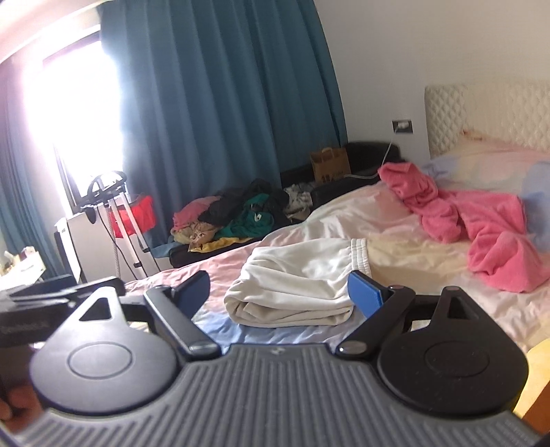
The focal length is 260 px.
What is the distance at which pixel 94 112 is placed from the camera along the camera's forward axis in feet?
4.820

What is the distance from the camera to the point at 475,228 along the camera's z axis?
1.839 feet

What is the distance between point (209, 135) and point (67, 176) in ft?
4.128

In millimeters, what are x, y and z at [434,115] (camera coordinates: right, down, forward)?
(792, -508, 1070)

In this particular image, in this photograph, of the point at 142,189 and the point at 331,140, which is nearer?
the point at 142,189

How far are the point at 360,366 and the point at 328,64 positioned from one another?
2.224m

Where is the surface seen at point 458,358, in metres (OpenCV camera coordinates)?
(0.044, 0.036, 0.044)

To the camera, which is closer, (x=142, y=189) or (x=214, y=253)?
(x=214, y=253)

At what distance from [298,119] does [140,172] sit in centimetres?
125.7

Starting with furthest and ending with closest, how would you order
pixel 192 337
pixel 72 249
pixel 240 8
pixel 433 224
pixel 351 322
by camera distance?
pixel 240 8
pixel 72 249
pixel 433 224
pixel 351 322
pixel 192 337

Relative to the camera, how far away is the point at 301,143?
1964mm

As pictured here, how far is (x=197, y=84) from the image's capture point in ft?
5.154

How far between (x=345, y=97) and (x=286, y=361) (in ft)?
7.064

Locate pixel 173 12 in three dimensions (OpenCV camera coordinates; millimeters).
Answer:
(-791, -1489, 1323)

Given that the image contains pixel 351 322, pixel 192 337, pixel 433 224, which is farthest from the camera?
pixel 433 224

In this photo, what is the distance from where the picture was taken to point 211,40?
4.921ft

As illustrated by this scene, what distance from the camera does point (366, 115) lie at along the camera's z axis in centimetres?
174.3

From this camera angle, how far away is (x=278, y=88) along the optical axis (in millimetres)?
1784

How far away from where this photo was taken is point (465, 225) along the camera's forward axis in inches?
23.71

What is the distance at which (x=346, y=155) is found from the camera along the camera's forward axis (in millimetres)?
1700

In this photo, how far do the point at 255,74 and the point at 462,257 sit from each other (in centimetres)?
174.4

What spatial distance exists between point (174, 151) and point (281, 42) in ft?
3.878

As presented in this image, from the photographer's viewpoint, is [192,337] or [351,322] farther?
[351,322]
